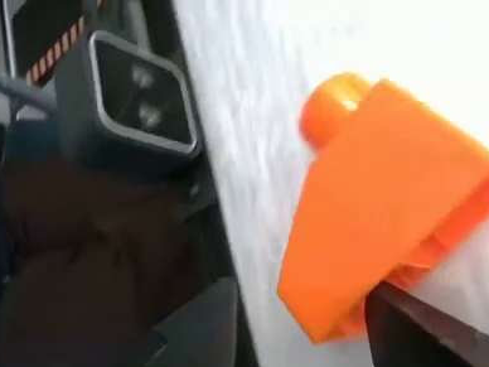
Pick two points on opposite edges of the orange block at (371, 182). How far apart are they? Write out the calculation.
Actual size ≈ 5.5 cm
Opposite edges: (283, 268), (439, 117)
Apparent size = √((439 - 283)² + (268 - 117)²) = 217 px
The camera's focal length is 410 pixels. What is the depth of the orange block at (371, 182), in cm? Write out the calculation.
Depth = focal length · actual size / apparent size = 410 · 5.5 / 217 = 10.4 cm
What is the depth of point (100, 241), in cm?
52.9
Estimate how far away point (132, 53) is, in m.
0.158
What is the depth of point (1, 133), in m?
0.952
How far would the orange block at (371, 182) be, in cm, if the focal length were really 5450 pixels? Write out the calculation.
Depth = focal length · actual size / apparent size = 5450 · 5.5 / 217 = 138.1 cm
